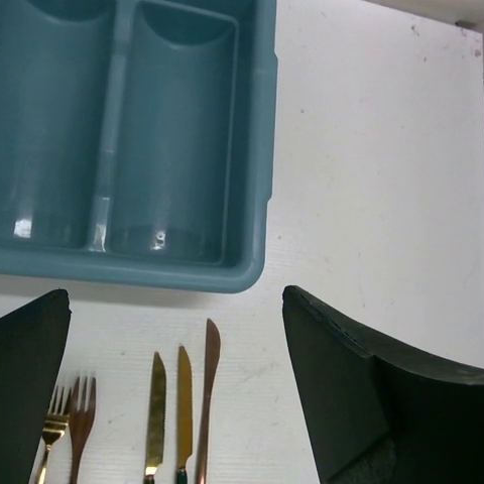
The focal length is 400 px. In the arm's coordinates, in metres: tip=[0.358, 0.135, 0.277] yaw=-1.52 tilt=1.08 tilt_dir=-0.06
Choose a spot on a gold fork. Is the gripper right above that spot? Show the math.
Gold fork: pixel (56, 422)
Where the gripper would land: (131, 314)
Gap right in the picture ~ -0.065 m
Gap up in the picture ~ -0.098 m
Picture right, in the arm's axes = (cos(yaw), sin(yaw)) = (cos(-1.52), sin(-1.52)) = (0.051, -0.999)
Picture up, in the arm's axes = (-sin(yaw), cos(yaw)) = (0.999, 0.051)
Move = gap right * picture right + gap up * picture up = -0.065 * (0.051, -0.999) + (-0.098) * (0.999, 0.051) = (-0.101, 0.060) m
New position = tip + move = (0.358, 0.135) + (-0.101, 0.060) = (0.257, 0.195) m
Length of the move = sqrt((-0.101)**2 + 0.060**2) = 0.117 m
Lined up (within 0.02 m)? 0.117 >= 0.02, so no
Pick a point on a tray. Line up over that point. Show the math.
Tray: pixel (85, 140)
Where the gripper would land: (131, 314)
Gap right in the picture ~ -0.050 m
Gap up in the picture ~ 0.164 m
Picture right, in the arm's axes = (cos(yaw), sin(yaw)) = (cos(-1.52), sin(-1.52)) = (0.051, -0.999)
Picture up, in the arm's axes = (-sin(yaw), cos(yaw)) = (0.999, 0.051)
Move = gap right * picture right + gap up * picture up = -0.050 * (0.051, -0.999) + 0.164 * (0.999, 0.051) = (0.161, 0.058) m
New position = tip + move = (0.358, 0.135) + (0.161, 0.058) = (0.519, 0.193) m
Length of the move = sqrt(0.161**2 + 0.058**2) = 0.171 m
Lined up before moving (within 0.02 m)? 0.171 >= 0.02, so no
